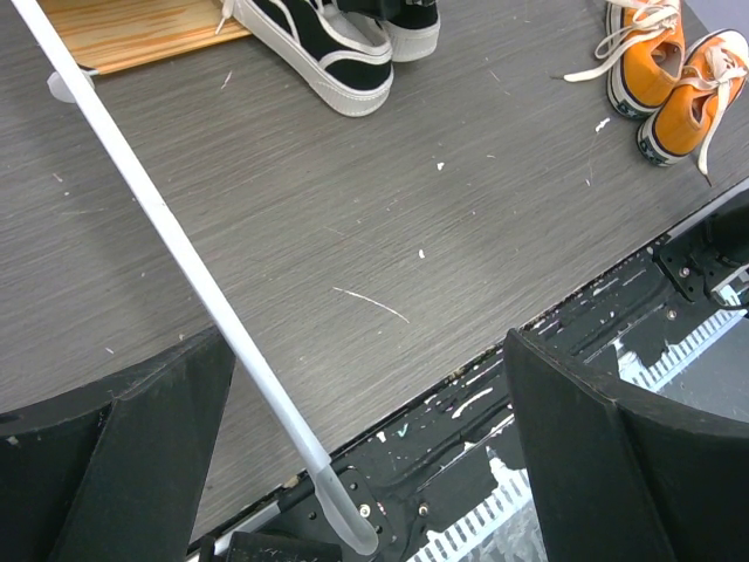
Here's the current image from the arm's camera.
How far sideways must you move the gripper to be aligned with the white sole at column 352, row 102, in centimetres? Maybe 2.2 cm left.
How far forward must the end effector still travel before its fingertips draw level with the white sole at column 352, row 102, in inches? About 14.1 in along the axis.
